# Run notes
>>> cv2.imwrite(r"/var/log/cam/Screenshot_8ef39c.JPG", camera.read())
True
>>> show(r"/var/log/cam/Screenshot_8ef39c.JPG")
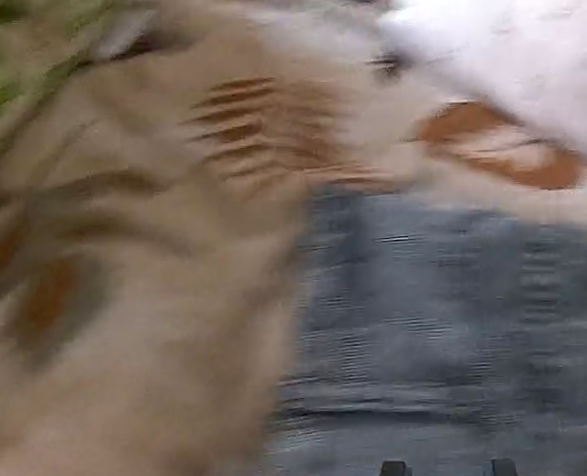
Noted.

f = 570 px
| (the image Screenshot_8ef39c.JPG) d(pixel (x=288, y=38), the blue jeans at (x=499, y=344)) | 0.293 m |
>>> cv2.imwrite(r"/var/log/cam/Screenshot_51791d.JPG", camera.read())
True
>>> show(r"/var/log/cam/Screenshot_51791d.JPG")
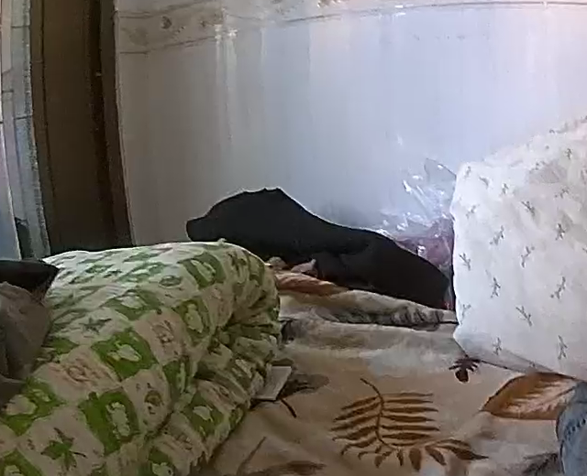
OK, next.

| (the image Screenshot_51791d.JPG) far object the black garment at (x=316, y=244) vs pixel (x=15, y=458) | the black garment at (x=316, y=244) |
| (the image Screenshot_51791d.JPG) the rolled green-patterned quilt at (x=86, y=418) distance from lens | 0.321 m |
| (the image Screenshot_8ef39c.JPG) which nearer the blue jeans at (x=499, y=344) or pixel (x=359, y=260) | the blue jeans at (x=499, y=344) |
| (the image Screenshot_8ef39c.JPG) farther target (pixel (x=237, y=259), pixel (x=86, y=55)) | pixel (x=86, y=55) |
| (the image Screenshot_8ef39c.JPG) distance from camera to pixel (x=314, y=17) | 0.435 m |
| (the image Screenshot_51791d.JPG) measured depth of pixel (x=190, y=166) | 1.263 m |
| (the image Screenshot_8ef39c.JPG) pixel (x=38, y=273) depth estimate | 0.221 m |
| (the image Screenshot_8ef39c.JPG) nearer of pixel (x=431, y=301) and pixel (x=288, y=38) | pixel (x=431, y=301) |
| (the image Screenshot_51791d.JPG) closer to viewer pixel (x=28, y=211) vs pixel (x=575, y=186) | pixel (x=575, y=186) |
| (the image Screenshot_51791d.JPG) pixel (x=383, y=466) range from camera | 0.441 m |
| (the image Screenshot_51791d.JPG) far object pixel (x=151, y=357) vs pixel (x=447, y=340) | pixel (x=447, y=340) |
